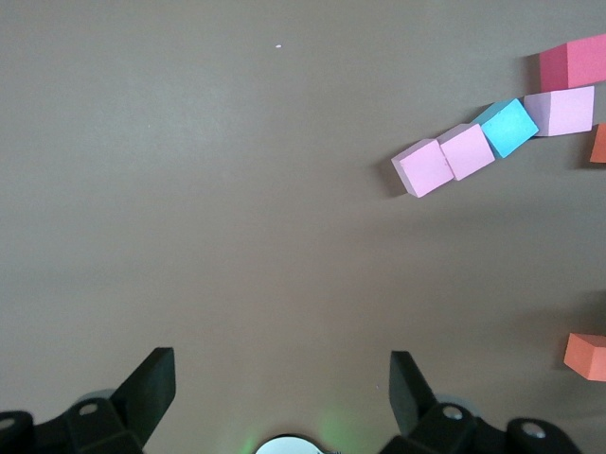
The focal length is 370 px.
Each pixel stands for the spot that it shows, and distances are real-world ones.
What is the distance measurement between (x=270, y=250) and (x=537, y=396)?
22.84 inches

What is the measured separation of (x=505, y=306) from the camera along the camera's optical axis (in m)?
0.648

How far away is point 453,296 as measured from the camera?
643mm

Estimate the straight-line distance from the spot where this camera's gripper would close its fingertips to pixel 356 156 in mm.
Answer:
467

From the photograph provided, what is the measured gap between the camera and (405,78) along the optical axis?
21.88 inches

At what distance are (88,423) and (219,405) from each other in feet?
2.210

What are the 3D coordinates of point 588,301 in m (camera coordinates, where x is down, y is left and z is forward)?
(0.125, -0.501, 0.645)

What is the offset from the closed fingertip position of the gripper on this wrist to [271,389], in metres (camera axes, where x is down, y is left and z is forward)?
(0.237, 0.055, 0.526)

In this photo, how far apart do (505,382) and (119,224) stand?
75.3cm

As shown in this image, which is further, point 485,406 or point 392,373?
point 485,406

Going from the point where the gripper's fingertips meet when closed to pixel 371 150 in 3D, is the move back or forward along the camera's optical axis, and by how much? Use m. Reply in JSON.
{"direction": "forward", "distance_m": 0.418}

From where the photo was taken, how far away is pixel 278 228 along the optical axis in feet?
2.014

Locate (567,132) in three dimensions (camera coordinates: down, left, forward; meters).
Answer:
(-0.139, -0.371, 0.516)

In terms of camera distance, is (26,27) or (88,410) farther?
(26,27)

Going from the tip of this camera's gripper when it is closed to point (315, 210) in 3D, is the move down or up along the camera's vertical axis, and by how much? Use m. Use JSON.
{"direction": "up", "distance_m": 0.096}

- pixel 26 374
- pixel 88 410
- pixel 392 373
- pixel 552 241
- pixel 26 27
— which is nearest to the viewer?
pixel 88 410

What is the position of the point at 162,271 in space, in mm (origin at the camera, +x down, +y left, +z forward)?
(71, 248, 634)

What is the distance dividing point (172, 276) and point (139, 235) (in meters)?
0.090

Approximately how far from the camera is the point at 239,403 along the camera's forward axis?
0.699m

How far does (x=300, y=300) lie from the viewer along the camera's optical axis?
0.646 m

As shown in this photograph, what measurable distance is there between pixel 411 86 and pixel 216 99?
0.300m

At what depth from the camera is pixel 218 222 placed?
61.2 cm

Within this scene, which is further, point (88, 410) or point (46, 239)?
point (46, 239)

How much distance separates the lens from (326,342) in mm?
666

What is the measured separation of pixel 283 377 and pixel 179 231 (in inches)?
13.01

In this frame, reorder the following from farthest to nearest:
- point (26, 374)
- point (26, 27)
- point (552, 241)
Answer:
point (26, 374) > point (552, 241) > point (26, 27)

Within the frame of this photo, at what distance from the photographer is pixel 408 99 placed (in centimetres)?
56.4
